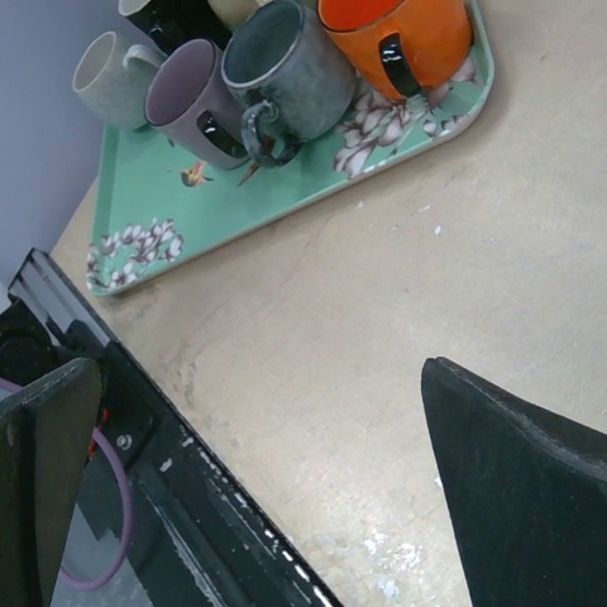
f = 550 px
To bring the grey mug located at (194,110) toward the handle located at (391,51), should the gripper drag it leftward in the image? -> no
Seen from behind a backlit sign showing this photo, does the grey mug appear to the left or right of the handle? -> right
